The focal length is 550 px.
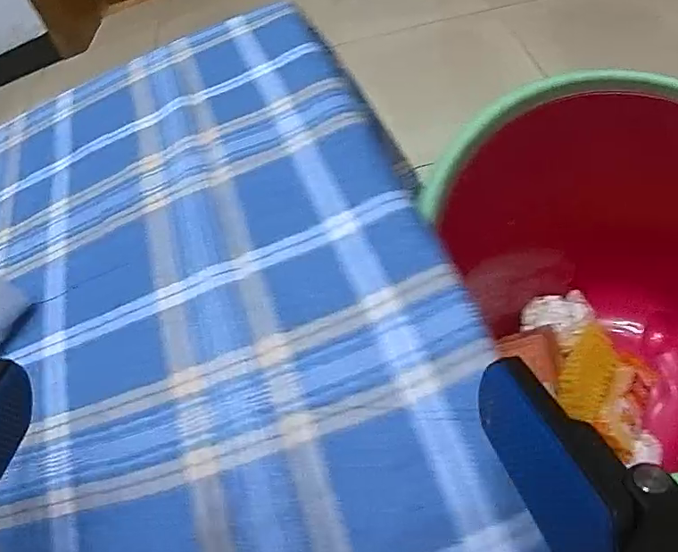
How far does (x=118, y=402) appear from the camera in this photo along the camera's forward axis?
0.718 ft

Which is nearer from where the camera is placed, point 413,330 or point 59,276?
point 413,330

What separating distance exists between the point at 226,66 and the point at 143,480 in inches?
10.87

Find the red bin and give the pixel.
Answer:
[644, 265]

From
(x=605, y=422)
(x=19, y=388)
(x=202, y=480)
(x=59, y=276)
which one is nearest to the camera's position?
(x=19, y=388)

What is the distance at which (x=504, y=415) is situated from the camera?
0.108 meters

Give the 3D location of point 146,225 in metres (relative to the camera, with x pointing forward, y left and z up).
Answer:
(0.276, 0.101, 0.026)

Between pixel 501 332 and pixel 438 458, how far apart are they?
281mm

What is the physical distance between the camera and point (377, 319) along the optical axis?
0.216m

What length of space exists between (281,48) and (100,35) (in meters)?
1.765

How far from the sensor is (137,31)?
1.659 m

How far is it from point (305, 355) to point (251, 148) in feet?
0.437

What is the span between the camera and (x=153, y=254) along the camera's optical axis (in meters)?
0.264

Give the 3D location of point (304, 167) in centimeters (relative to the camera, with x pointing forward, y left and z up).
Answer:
(27.5, 1.7, 5.5)

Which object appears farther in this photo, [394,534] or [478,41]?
[478,41]

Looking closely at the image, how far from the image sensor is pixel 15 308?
0.249 meters

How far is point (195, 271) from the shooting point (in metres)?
0.251

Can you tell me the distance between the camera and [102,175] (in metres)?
0.314
